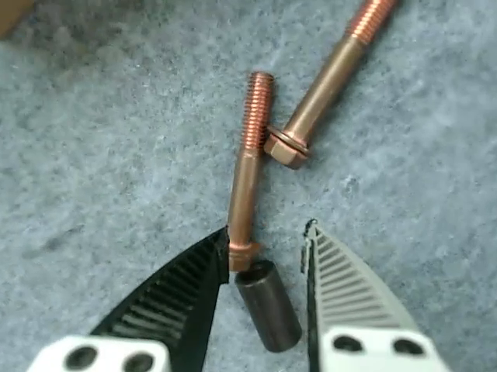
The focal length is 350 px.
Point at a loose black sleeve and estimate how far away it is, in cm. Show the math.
Position in the image: (268, 313)
Opposite edges: (251, 266), (289, 349)
Span in pixels = √((289 - 251)² + (349 - 266)²) = 91 px
Physical span ≈ 3.6 cm
Depth = focal length · physical span / span in pixels = 350 · 3.6 / 91 = 13.8 cm
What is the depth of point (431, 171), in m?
0.133
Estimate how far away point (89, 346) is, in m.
0.074
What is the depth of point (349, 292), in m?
0.088
